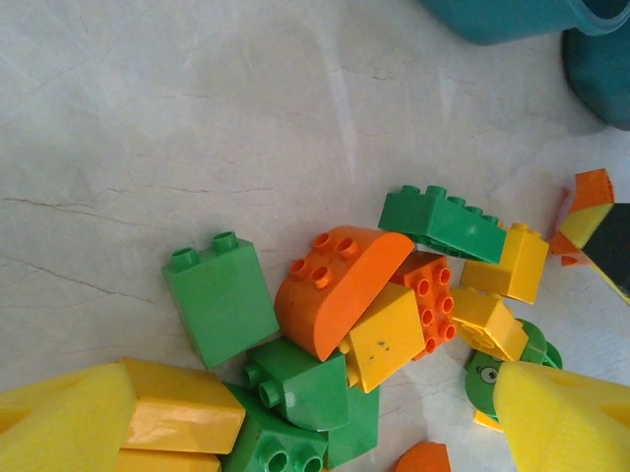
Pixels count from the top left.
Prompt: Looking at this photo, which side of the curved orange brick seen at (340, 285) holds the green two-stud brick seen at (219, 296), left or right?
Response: left

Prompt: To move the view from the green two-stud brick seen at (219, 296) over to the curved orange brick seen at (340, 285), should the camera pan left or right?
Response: right

